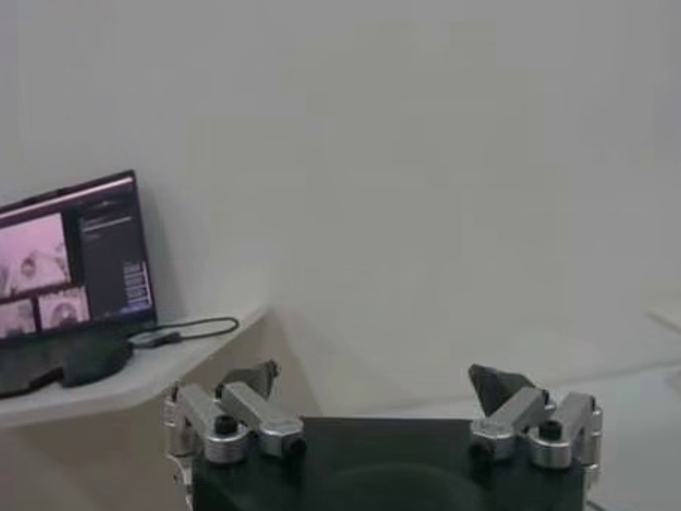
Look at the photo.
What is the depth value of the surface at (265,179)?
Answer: 79.3 cm
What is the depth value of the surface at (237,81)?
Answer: 78.7 cm
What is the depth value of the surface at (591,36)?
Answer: 64.8 cm
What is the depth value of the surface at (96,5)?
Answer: 83.3 cm
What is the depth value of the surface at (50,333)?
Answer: 86.6 cm
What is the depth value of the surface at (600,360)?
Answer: 69.2 cm
